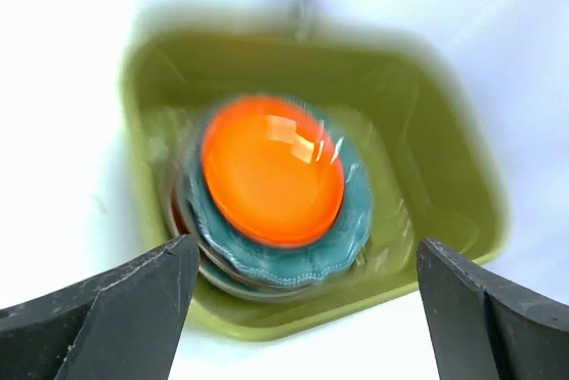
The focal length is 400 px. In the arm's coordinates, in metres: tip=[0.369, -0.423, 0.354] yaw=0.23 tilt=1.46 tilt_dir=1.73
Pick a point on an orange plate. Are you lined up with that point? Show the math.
Orange plate: at (273, 174)
Going straight down, the gripper lands at: (150, 368)
Gap right in the picture ≈ 0.067 m
Gap up in the picture ≈ 0.186 m
Picture right, in the arm's axes = (cos(yaw), sin(yaw)) = (cos(0.23), sin(0.23)) = (0.974, 0.228)
Picture up, in the arm's axes = (-sin(yaw), cos(yaw)) = (-0.228, 0.974)
Move = gap right × picture right + gap up × picture up = 0.067 × (0.974, 0.228) + 0.186 × (-0.228, 0.974) = (0.023, 0.196) m
New position = tip + move = (0.369, -0.423) + (0.023, 0.196) = (0.392, -0.227) m
Distance to move = √(0.023² + 0.196²) = 0.197 m
Lined up (within 0.02 m)? 0.197 ≥ 0.02, so no
